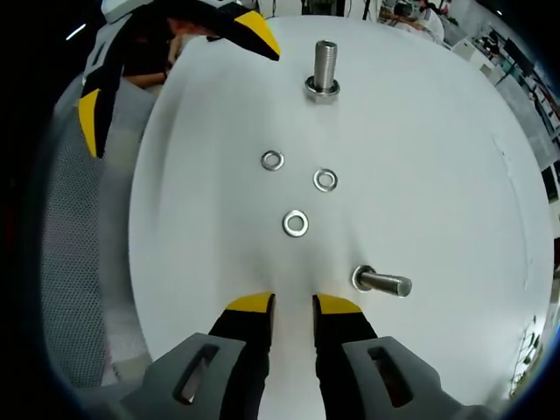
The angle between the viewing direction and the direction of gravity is 17 degrees.
